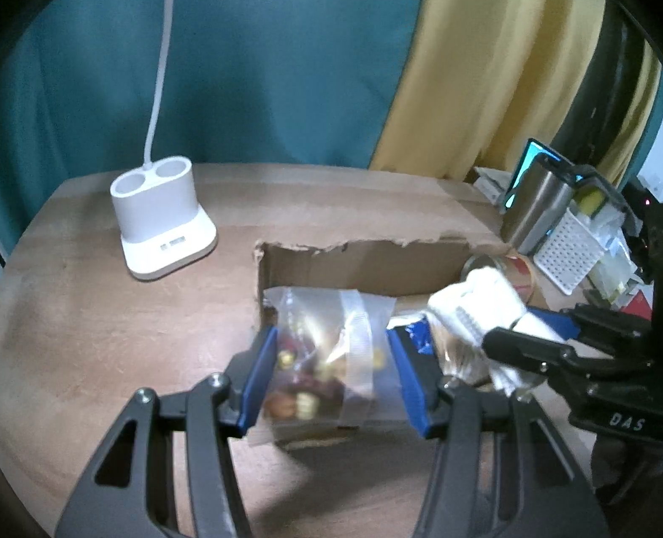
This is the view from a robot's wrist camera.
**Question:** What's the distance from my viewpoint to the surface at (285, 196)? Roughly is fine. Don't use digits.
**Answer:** Thirty-three centimetres.

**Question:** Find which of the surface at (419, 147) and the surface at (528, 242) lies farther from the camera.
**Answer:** The surface at (419, 147).

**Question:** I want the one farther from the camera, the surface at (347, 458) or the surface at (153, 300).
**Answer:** The surface at (153, 300).

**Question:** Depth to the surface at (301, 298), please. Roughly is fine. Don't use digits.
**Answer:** Eleven centimetres.

